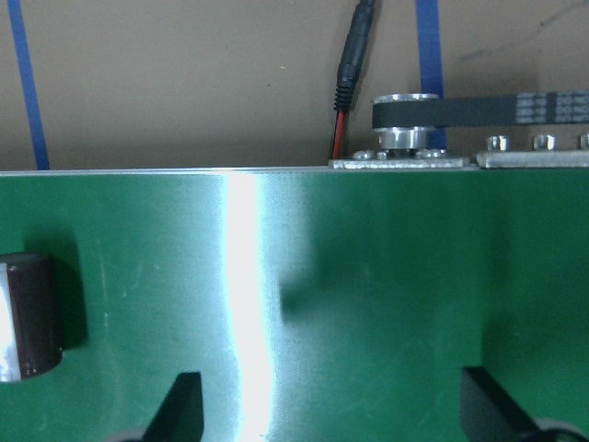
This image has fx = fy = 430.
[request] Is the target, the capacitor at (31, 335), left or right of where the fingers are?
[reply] Left.
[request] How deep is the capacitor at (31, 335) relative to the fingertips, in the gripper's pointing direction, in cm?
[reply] 3.4 cm.
